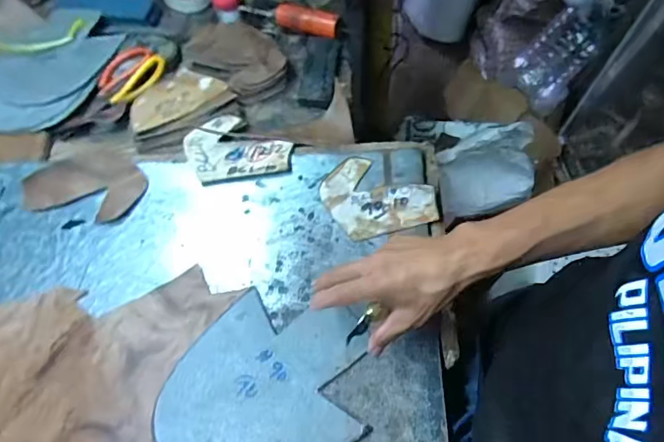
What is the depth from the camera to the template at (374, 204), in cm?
59.4
